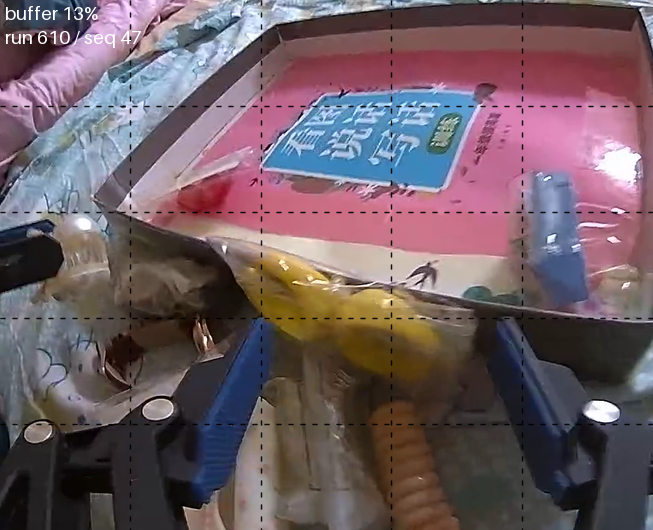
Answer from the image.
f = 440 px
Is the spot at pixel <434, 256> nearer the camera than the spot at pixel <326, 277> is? No.
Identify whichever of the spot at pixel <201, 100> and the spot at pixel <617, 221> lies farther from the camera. The spot at pixel <201, 100>.
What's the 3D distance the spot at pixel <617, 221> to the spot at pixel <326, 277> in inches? About 4.8 inches.
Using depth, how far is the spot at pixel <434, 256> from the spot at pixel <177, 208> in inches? About 6.2 inches.
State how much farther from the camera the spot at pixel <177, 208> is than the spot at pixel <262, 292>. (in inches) About 4.2 inches.
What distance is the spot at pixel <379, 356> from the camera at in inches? About 5.2 inches.
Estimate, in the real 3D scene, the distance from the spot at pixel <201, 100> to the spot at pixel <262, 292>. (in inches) About 8.8 inches.
